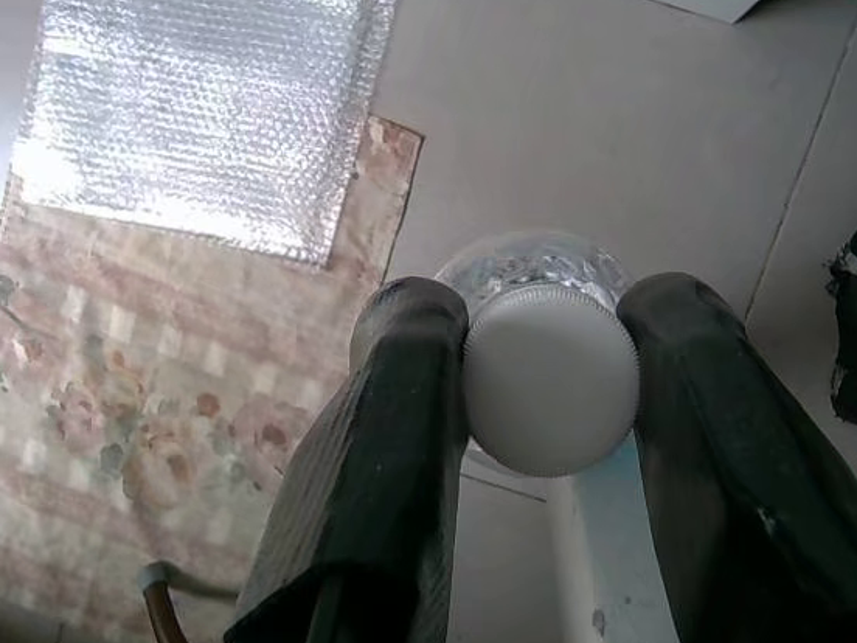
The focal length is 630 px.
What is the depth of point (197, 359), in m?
0.659
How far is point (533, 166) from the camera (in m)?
0.608
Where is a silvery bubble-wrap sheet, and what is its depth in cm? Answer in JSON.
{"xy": [204, 81], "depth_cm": 59.1}
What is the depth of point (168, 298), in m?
0.648
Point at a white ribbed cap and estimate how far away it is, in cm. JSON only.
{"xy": [551, 382], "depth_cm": 8.7}
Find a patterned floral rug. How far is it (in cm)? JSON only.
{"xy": [142, 438], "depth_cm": 67.7}
